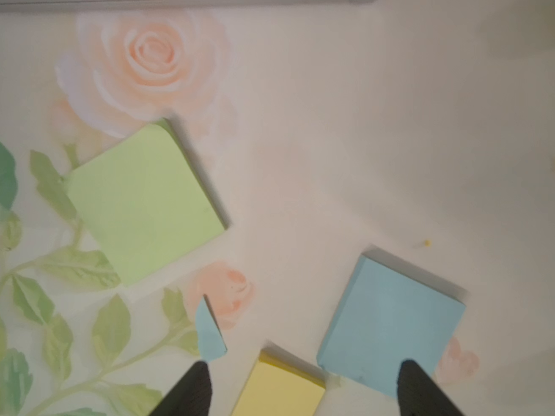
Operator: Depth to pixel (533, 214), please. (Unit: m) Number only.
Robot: 0.184
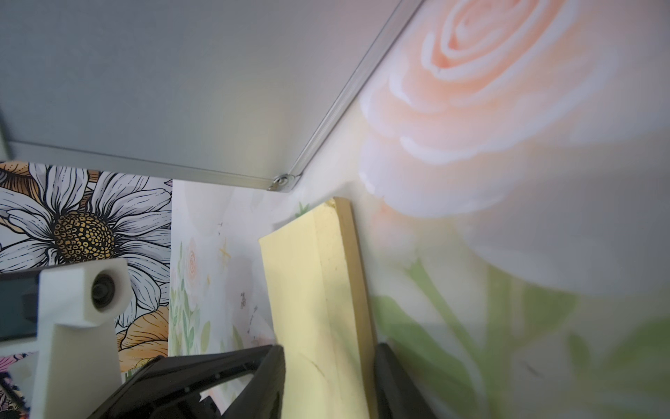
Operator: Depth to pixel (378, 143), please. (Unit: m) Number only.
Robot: 0.106
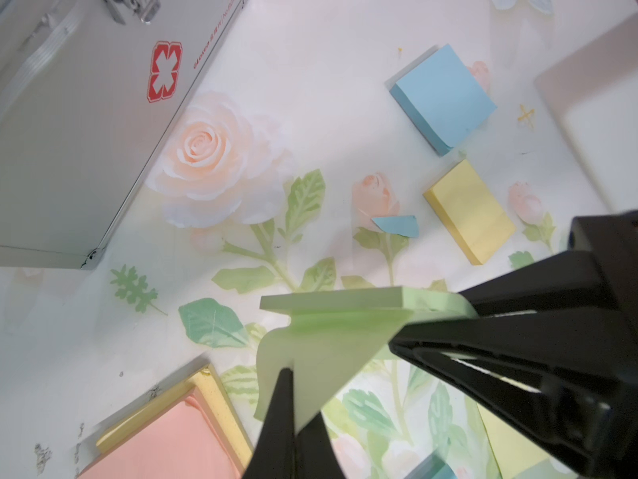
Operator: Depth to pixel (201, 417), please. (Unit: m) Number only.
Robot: 0.166
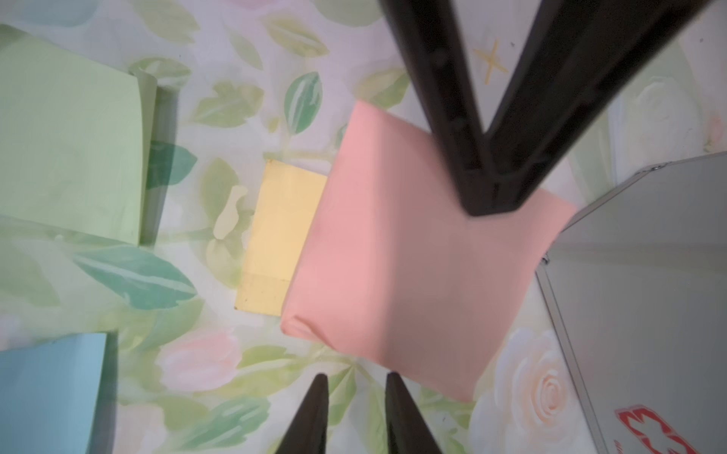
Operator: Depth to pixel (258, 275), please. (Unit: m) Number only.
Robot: 0.144
